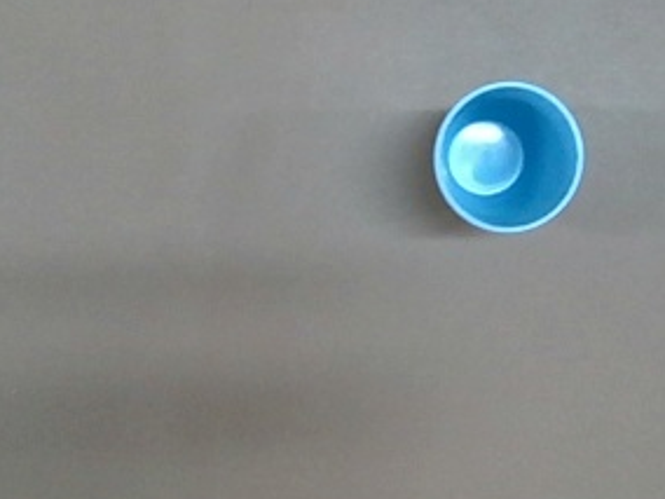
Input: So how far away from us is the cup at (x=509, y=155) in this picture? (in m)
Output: It's 0.571 metres away.
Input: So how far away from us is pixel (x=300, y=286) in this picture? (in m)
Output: It's 0.596 metres away.
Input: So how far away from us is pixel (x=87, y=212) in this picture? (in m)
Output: It's 0.599 metres away.
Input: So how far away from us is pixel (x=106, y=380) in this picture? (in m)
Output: It's 0.610 metres away.
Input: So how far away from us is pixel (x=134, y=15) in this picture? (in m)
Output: It's 0.584 metres away.
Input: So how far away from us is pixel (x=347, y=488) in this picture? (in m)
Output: It's 0.608 metres away.
